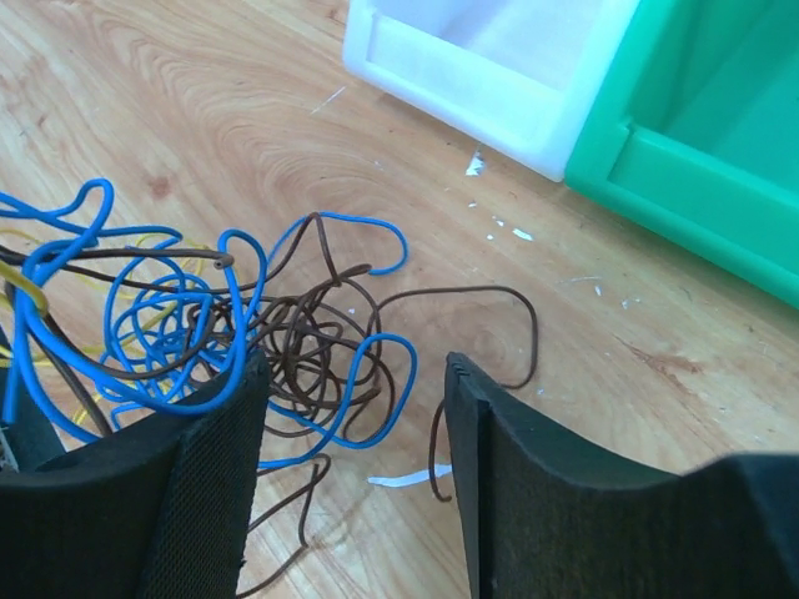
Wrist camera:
> Which sideways direction is away from the green tray seen at (747, 144) for the gripper, left or right?
Left
> For a robot that picked up the green tray seen at (747, 144), which way would it carry it to reach the white bin seen at (471, 63), left or right in the frame?
Left
> Does moving the gripper forward 0.06 meters result in the fingertips passing the white bin seen at (471, 63)?
No
